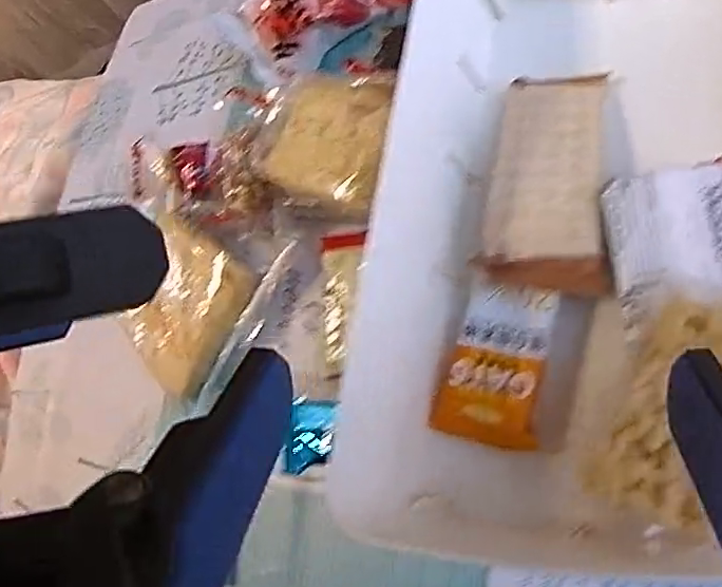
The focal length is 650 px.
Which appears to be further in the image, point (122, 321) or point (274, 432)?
point (122, 321)

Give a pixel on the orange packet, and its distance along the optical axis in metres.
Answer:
(505, 370), 0.291 metres

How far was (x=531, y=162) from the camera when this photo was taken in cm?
30.7

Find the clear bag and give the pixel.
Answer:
(635,442)

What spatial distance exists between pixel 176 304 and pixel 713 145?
32.6cm

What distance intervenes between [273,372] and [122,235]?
0.037m

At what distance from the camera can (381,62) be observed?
1.263 feet

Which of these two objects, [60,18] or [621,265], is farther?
[60,18]

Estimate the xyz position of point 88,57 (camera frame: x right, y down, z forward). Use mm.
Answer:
(-818, -638, 1670)

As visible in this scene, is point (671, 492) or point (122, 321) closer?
point (671, 492)

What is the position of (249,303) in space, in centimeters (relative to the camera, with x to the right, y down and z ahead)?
(-6.7, 0.7, 38.8)

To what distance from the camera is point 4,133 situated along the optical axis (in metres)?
0.925

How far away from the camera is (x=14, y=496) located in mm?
482

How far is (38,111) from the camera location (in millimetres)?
885

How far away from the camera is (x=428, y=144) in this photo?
300 millimetres

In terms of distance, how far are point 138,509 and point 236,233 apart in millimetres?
317

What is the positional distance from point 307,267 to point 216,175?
0.079 metres

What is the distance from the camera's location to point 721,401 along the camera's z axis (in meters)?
0.093

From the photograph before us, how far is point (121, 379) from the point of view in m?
0.447
